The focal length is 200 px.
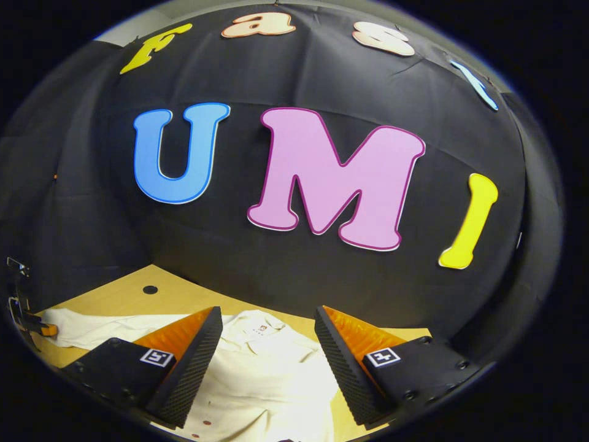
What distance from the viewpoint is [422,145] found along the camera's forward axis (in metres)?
0.355

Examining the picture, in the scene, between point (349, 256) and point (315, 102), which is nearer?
point (315, 102)

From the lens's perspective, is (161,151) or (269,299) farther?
(269,299)

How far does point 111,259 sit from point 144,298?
0.220 m

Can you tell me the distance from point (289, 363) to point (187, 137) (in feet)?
2.276

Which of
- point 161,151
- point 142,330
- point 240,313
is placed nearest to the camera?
point 142,330

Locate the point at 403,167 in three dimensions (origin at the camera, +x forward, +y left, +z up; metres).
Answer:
(0.378, -0.248, 0.136)

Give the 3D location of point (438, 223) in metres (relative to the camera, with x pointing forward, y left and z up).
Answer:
(0.403, -0.371, -0.005)

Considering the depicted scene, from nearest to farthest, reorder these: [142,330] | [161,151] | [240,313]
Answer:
1. [142,330]
2. [161,151]
3. [240,313]

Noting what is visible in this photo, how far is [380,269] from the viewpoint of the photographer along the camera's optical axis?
1.505 feet

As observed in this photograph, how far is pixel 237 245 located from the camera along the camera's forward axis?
0.496 metres

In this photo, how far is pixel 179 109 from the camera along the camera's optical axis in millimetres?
381

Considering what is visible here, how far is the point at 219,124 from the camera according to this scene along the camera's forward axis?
15.91 inches

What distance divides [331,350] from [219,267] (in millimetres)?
511

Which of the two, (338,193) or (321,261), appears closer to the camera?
(338,193)

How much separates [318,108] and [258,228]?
1.146ft

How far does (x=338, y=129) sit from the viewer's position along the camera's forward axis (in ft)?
1.240

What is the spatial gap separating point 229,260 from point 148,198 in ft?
1.099

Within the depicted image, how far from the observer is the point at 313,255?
0.470 metres

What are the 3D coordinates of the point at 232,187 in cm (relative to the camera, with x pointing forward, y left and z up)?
(44.7, 14.8, 9.2)

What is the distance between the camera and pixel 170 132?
15.78 inches

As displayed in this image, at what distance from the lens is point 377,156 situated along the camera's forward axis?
38.0 cm

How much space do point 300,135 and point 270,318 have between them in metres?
0.564
